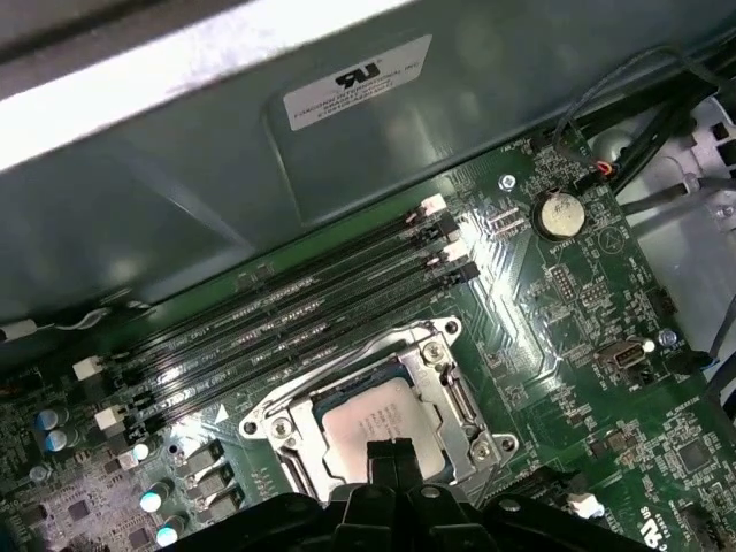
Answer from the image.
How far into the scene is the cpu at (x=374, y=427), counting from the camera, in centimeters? Maybe 18.4 centimeters.
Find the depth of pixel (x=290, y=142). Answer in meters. Depth: 0.101 meters.
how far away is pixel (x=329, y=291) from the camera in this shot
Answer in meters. Looks like 0.193 meters.
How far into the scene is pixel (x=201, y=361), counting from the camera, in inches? Around 7.4 inches.
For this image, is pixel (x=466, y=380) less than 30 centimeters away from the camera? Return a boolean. True
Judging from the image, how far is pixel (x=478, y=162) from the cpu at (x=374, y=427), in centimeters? It comes to 12.3 centimeters.
